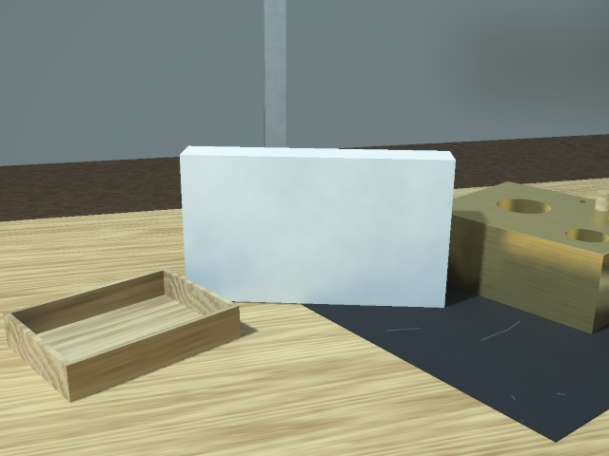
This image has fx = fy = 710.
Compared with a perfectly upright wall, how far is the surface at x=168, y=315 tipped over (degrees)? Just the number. 90
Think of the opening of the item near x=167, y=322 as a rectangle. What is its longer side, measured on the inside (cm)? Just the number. 11
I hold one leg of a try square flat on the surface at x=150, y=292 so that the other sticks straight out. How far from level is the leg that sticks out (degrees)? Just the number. 0
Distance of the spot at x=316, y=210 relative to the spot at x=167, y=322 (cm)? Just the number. 13
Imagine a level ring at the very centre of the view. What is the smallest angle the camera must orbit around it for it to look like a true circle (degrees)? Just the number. 72
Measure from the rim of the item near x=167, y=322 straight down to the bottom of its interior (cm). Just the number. 2
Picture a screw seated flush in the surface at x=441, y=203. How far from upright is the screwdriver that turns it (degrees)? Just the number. 90
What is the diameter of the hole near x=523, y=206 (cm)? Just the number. 4
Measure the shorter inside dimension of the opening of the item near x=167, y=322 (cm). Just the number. 8
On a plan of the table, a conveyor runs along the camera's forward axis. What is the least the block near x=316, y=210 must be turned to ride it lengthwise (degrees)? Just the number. 87
